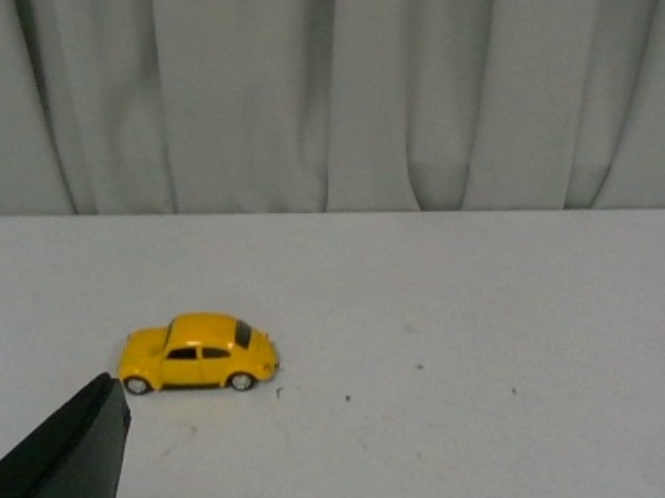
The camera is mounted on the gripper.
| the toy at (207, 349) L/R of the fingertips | left |
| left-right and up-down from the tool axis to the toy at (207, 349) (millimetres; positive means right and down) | -78, 214 |
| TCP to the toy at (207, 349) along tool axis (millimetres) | 257 |
